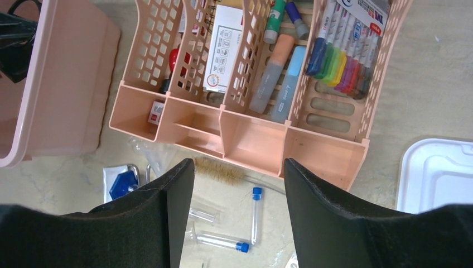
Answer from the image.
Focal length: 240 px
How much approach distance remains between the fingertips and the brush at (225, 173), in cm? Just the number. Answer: 10.8
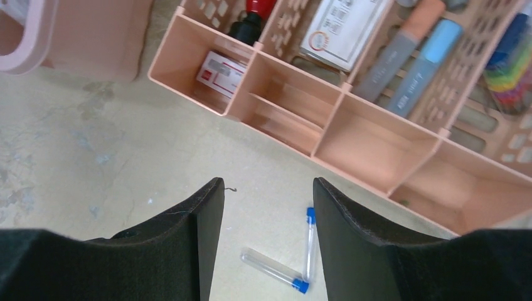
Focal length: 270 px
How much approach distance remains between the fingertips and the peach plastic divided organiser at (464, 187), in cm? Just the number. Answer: 6.5
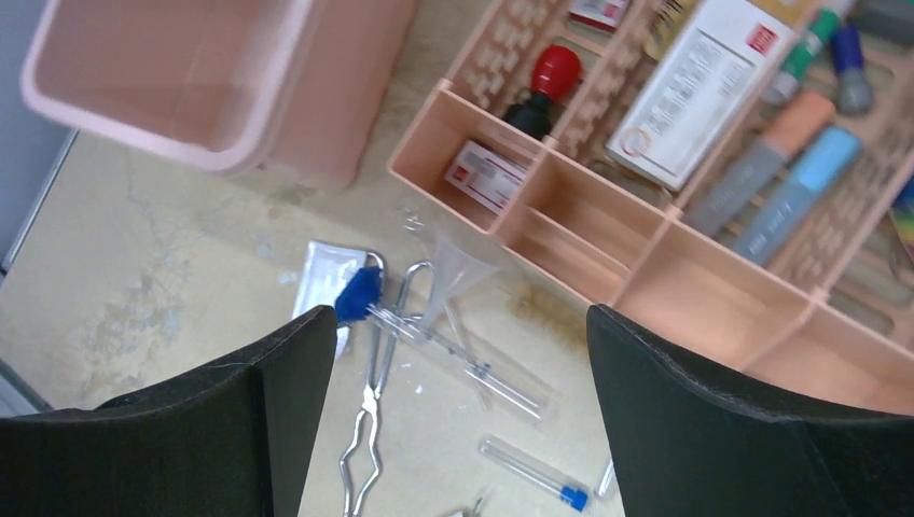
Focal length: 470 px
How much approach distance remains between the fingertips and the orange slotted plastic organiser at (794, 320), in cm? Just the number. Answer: 4.2
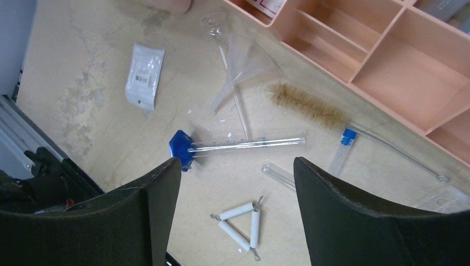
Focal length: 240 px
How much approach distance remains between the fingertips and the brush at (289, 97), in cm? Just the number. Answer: 13.9
